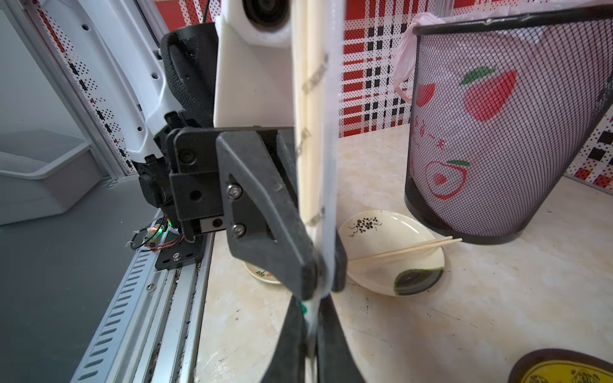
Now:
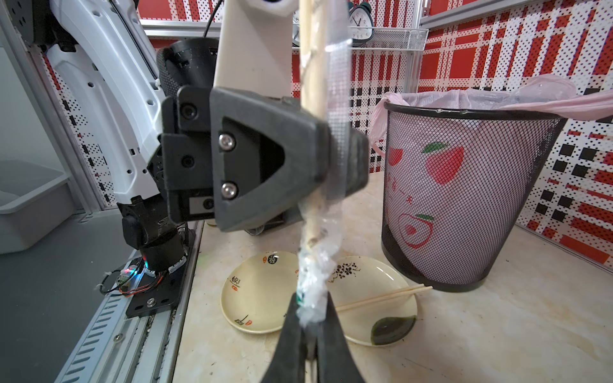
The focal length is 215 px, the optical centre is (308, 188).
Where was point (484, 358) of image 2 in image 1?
[519, 309]
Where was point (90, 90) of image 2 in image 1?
[86, 34]
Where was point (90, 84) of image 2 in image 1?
[85, 27]
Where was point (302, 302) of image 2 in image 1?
moved
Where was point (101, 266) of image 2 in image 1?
[130, 226]
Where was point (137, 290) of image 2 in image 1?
[163, 246]
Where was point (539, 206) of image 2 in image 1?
[594, 151]
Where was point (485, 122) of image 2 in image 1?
[552, 29]
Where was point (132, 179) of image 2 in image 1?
[144, 137]
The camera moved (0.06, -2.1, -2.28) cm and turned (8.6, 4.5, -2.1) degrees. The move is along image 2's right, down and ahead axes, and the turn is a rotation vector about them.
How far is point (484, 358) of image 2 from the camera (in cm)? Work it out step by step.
Same point in image 1: (519, 309)
Lens distortion: small, but non-square pixels can throw off triangulation
Depth ≈ 27.1 cm
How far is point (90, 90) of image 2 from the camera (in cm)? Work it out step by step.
Same point in image 1: (86, 34)
Lens distortion: small, but non-square pixels can throw off triangulation
Depth ≈ 27.8 cm
